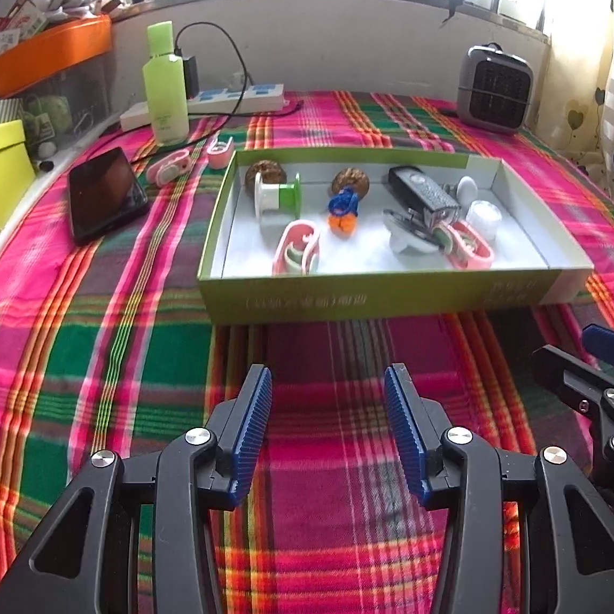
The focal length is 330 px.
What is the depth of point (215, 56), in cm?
48.4
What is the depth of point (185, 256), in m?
0.21
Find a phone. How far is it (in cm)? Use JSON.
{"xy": [106, 194], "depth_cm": 24.3}
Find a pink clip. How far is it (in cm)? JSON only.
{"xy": [298, 250], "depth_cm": 19.8}
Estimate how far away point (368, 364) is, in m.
0.16
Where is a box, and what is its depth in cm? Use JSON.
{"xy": [533, 247], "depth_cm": 22.7}
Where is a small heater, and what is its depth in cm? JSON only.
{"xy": [494, 86], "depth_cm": 36.9}
